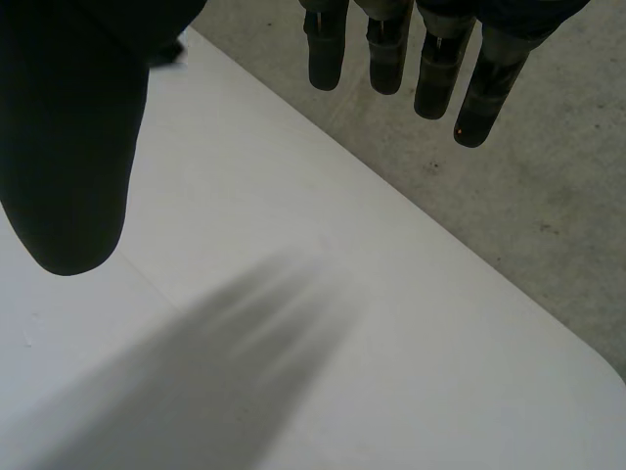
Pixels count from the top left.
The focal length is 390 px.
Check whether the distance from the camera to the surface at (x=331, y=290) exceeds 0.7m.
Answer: No.
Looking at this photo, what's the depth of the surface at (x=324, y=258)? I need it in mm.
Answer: Around 384mm.
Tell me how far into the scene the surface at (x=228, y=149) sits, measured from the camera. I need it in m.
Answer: Roughly 0.465m.
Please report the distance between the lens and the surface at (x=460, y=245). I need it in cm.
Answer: 67.1cm or so.
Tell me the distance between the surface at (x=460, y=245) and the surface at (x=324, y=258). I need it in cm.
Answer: Close to 38.0cm.
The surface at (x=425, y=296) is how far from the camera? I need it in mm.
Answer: Roughly 443mm.
